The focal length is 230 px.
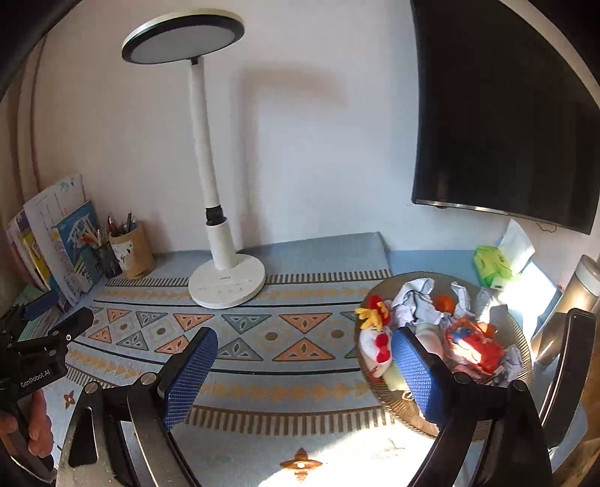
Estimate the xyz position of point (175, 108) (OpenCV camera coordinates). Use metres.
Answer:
(-0.251, -0.310, 0.325)

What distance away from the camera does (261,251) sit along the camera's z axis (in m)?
0.503

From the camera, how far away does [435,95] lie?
0.787ft

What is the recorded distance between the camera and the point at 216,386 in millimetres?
261

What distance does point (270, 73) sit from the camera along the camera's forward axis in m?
0.304

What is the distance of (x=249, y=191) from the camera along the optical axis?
17.27 inches

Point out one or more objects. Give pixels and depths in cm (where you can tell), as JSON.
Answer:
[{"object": "dark monitor", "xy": [503, 112]}, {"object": "orange fruit", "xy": [444, 302], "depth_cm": 29.1}, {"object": "green tissue pack", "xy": [492, 266], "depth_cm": 36.3}, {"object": "red packet", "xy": [472, 344], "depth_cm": 20.6}, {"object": "woven basket", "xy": [525, 344]}]

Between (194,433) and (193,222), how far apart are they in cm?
41.8

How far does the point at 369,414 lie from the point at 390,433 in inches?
1.47

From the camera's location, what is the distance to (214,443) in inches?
7.70

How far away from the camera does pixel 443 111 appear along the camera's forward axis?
0.254 meters

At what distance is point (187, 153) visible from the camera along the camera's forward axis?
0.382 m

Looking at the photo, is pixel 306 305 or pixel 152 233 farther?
pixel 152 233

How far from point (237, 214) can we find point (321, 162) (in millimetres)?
203

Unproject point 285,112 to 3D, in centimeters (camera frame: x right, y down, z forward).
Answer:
(-3.1, -27.5, 35.1)

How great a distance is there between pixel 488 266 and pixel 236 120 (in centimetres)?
58.1

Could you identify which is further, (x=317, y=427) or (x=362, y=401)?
(x=362, y=401)
